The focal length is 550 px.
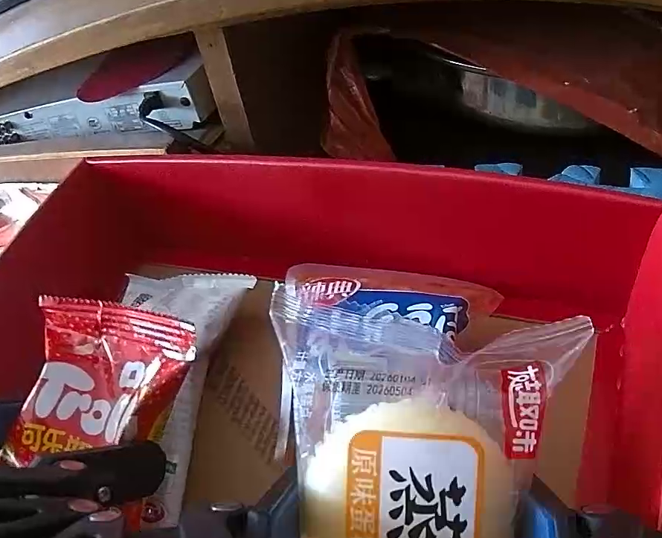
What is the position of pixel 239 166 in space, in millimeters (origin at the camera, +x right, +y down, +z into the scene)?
(-40, -45, 235)

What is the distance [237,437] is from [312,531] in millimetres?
113

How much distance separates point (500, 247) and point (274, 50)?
20.1 centimetres

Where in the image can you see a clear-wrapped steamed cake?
[408,505]

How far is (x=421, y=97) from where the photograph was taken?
347mm

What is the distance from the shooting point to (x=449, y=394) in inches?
4.65

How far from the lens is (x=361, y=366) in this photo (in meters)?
0.13

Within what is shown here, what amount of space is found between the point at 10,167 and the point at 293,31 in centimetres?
22.9

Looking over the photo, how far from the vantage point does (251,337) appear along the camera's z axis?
0.826 ft

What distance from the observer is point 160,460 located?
0.16 m

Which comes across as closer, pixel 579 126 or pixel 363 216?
pixel 363 216

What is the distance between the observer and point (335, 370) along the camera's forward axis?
130 millimetres

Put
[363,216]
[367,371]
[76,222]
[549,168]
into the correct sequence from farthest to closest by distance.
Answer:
[549,168] → [76,222] → [363,216] → [367,371]

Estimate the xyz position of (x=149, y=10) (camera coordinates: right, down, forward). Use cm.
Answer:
(-9.4, -13.1, 24.8)

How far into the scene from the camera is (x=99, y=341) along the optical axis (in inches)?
7.41

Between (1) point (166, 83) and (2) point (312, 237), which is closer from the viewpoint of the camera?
(2) point (312, 237)

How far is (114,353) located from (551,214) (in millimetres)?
164

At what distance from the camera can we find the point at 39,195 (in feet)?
1.22
